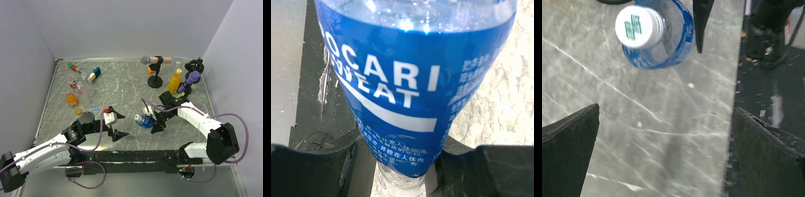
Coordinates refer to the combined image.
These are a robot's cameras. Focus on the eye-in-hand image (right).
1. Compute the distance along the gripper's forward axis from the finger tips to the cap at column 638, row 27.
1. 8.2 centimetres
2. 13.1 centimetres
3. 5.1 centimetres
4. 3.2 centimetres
3
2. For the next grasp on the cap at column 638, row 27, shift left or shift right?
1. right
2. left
2
